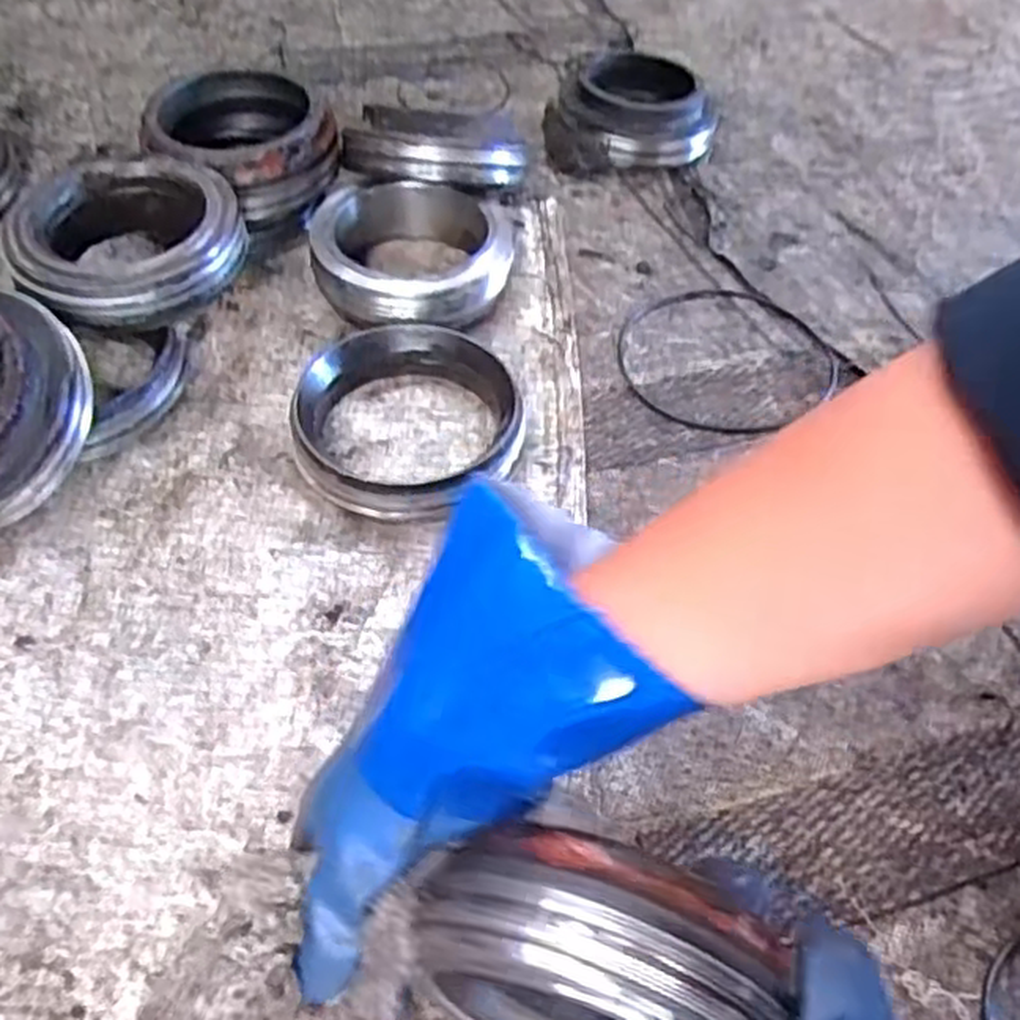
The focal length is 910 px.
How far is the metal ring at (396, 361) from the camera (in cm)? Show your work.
Endpoints: (289, 423), (525, 423)
True span ≈ 16.2 cm
Apparent span = 525 - 289 = 236 px
Distance from the camera = focal length × true span / apparent span = 910 × 16.2 / 236 = 62.5 cm
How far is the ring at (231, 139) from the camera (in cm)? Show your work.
Endpoints: (168, 81), (324, 193)
True span ≈ 15.8 cm
Apparent span = √((324 - 168)² + (193 - 81)²) = 192 px
Distance from the camera = focal length × true span / apparent span = 910 × 15.8 / 192 = 74.9 cm
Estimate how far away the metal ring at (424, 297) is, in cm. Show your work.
Endpoints: (309, 255), (514, 255)
True span ≈ 16.1 cm
Apparent span = 514 - 309 = 205 px
Distance from the camera = focal length × true span / apparent span = 910 × 16.1 / 205 = 71.5 cm
